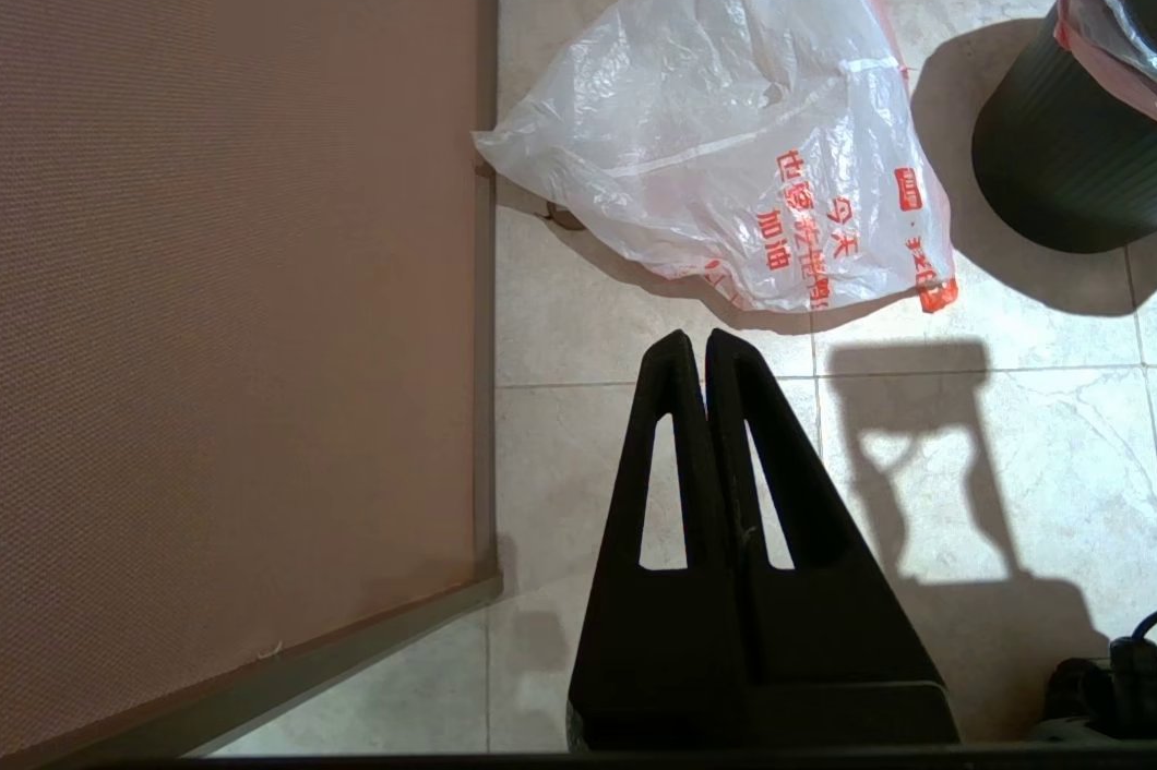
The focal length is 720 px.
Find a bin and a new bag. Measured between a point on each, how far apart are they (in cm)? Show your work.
Bin: at (1073, 170), depth ≈ 57.1 cm
New bag: at (744, 148), depth ≈ 60.6 cm
Difference across the image ≈ 26.2 cm
Depth difference = 60.6 - 57.1 = 3.5 cm
Total distance = sqrt(difference across the image^2 + depth difference^2) = sqrt(26.2^2 + 3.5^2) = 26.4 cm
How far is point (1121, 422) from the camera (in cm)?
65.1
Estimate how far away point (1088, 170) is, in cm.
55.6
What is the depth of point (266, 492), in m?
0.337
